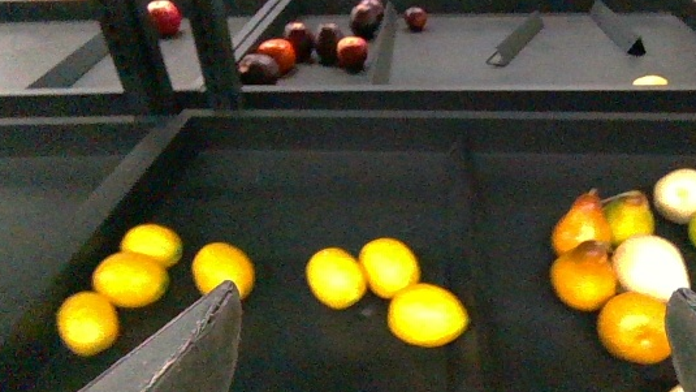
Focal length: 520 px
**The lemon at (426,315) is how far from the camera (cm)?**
Around 55.9 cm

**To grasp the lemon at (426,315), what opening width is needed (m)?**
Around 0.080 m

